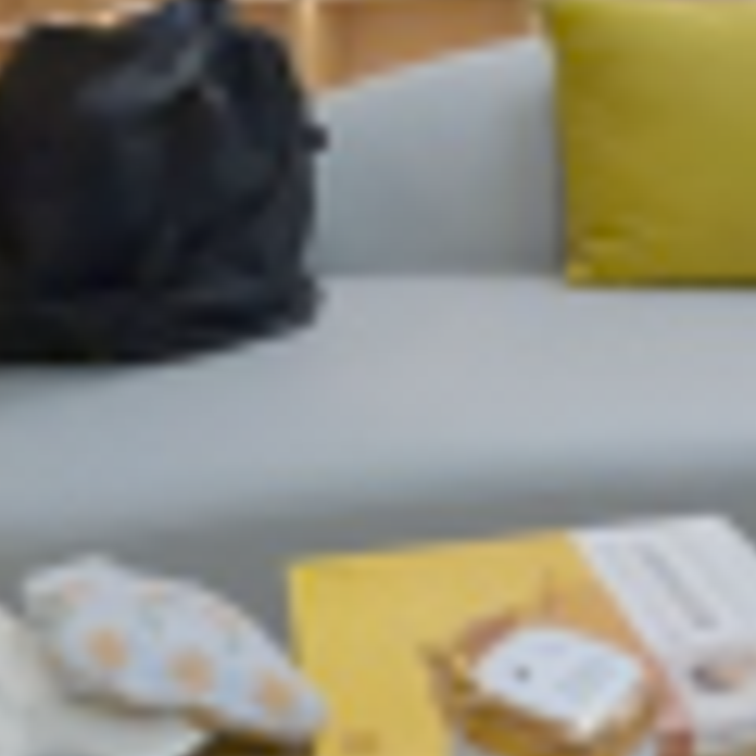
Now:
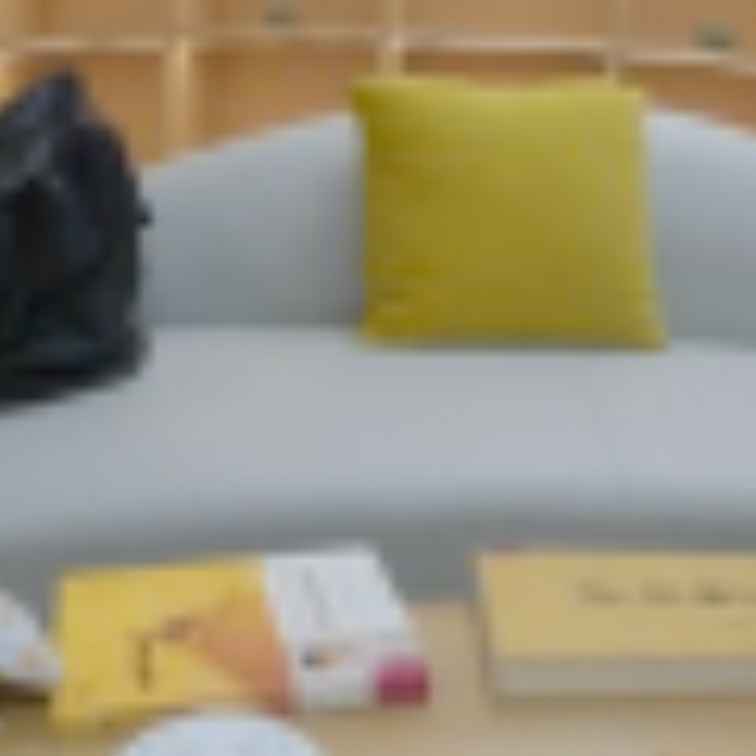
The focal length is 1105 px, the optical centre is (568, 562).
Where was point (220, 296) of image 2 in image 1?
[396, 238]
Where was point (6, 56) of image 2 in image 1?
[117, 18]
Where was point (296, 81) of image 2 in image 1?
[433, 34]
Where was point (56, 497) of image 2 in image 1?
[237, 465]
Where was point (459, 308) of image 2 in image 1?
[681, 247]
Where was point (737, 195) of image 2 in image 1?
out of view
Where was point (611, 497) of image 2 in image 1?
out of view
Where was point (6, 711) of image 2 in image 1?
out of view
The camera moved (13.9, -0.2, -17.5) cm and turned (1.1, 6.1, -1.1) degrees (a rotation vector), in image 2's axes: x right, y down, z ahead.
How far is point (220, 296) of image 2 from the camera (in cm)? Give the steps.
Same point in image 1: (396, 238)
Lens distortion: too large to triangulate
Depth ≈ 139.9 cm
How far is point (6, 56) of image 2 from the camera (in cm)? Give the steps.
Same point in image 1: (117, 18)
Lens distortion: too large to triangulate
Depth ≈ 241.1 cm
